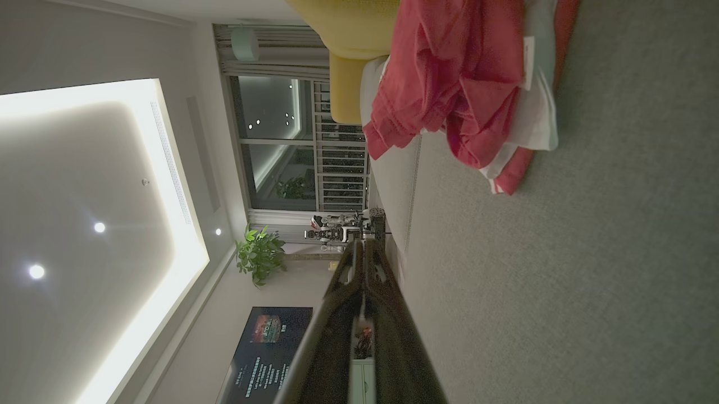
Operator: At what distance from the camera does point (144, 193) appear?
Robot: around 102.5 in
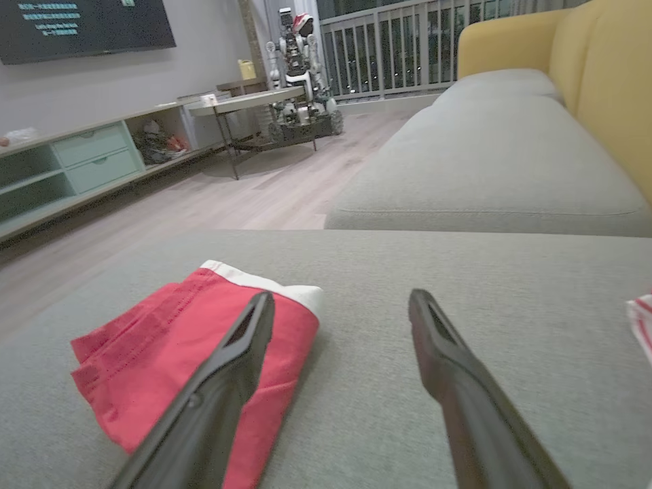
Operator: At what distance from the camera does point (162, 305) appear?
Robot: around 10.9 in
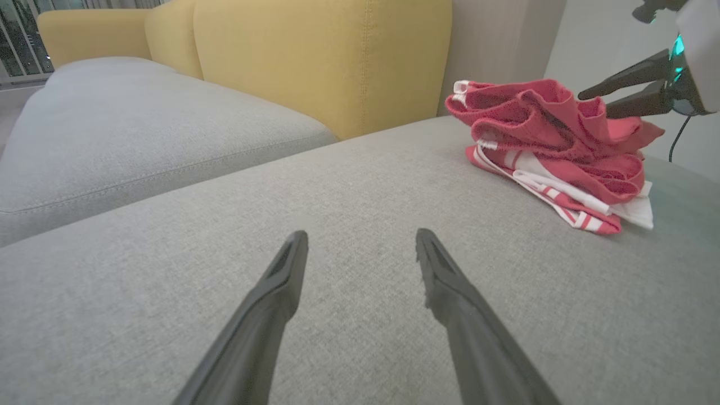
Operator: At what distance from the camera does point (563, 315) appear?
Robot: around 5.7 in
